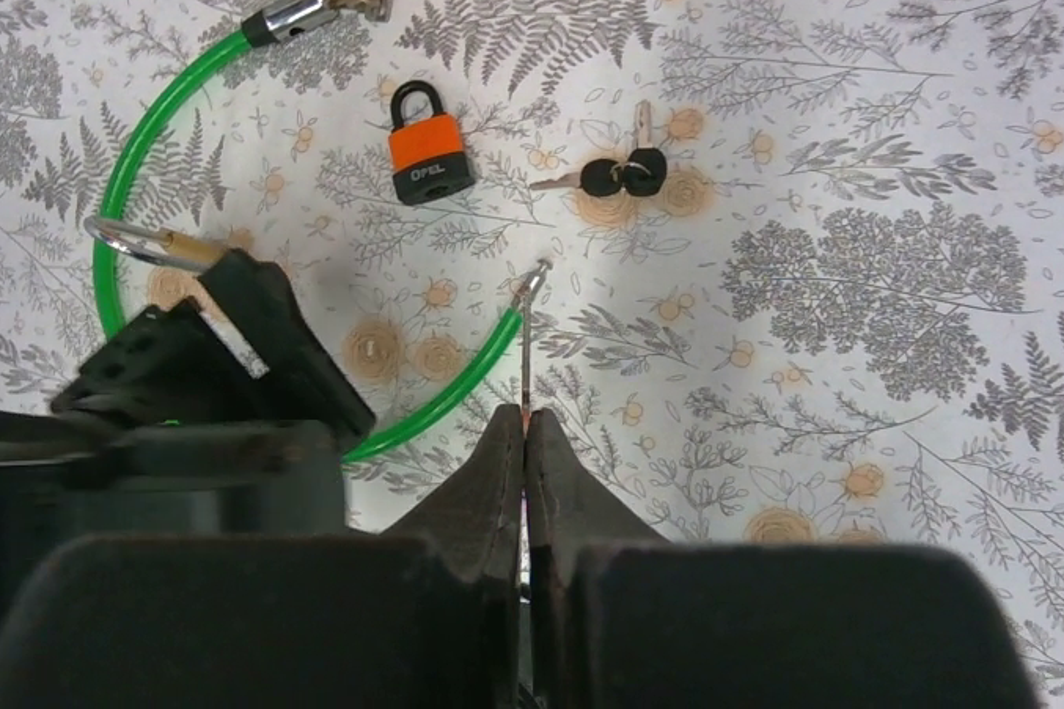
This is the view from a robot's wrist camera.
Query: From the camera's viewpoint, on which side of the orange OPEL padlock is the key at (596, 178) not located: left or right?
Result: left
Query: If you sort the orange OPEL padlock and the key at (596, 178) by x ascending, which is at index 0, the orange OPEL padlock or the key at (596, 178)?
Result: the orange OPEL padlock
